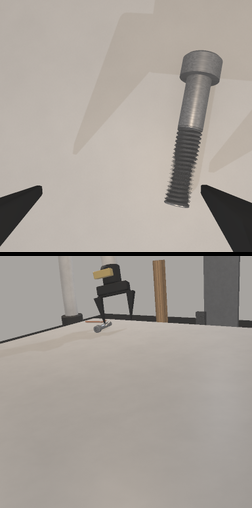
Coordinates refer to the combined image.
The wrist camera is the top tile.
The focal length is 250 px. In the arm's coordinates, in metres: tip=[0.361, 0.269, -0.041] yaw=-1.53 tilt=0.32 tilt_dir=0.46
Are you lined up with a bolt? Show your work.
Bolt: pixel (191, 120)
Where the gripper would land: (126, 188)
Error right in the picture: about 0.043 m
Error up in the picture: about 0.040 m
Picture right, in the arm's axes = (cos(yaw), sin(yaw)) = (cos(-1.53), sin(-1.53)) = (0.041, -0.999)
Picture up, in the arm's axes = (-sin(yaw), cos(yaw)) = (0.999, 0.041)
Move = error right * picture right + error up * picture up = 0.043 * (0.041, -0.999) + 0.040 * (0.999, 0.041) = (0.042, -0.041) m
New position = tip + move = (0.361, 0.269) + (0.042, -0.041) = (0.403, 0.228) m
Distance to move = sqrt(0.042^2 + (-0.041)^2) = 0.059 m
Lined up (within 0.02 m)? 0.059 >= 0.02, so no
